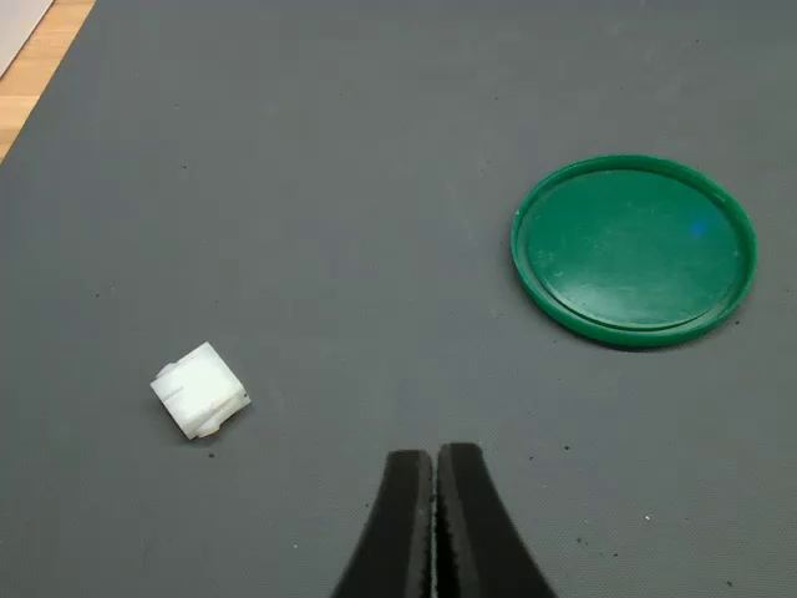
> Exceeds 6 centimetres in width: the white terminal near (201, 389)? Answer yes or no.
No
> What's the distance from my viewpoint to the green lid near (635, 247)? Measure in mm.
Around 278 millimetres
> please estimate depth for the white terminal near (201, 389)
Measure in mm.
Around 253 millimetres
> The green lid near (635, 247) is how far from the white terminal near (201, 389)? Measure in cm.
Around 16.2 centimetres
